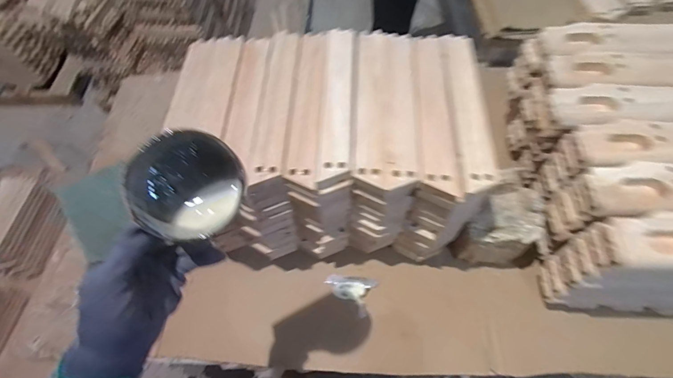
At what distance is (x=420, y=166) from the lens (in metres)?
0.47

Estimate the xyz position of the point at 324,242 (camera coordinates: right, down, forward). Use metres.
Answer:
(-0.020, 0.090, 0.591)

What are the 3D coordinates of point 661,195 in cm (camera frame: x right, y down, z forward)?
(43.6, 0.9, 47.2)

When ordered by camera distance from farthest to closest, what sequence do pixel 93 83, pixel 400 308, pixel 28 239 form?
1. pixel 93 83
2. pixel 28 239
3. pixel 400 308

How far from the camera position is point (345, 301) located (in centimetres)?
64.2

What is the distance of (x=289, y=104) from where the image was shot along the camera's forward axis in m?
0.52

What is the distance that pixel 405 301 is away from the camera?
652 mm

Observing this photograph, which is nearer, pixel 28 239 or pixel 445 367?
pixel 445 367

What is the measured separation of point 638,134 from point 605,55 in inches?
6.55

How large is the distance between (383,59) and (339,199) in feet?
0.79

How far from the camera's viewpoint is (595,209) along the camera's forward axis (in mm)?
482

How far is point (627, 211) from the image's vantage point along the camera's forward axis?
0.46 meters

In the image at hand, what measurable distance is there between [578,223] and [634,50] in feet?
1.10

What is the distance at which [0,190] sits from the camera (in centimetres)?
139.6

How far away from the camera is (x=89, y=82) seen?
2.02 metres

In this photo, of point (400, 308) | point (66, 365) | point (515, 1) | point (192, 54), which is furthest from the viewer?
point (515, 1)

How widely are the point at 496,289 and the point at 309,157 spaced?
44.6 centimetres

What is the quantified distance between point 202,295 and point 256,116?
38.3cm

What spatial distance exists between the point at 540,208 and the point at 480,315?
0.22 m

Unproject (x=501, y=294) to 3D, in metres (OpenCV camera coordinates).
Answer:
(0.306, 0.196, 0.653)

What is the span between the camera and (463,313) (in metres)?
0.64

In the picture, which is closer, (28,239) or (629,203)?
(629,203)

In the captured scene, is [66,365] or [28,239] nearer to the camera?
[66,365]
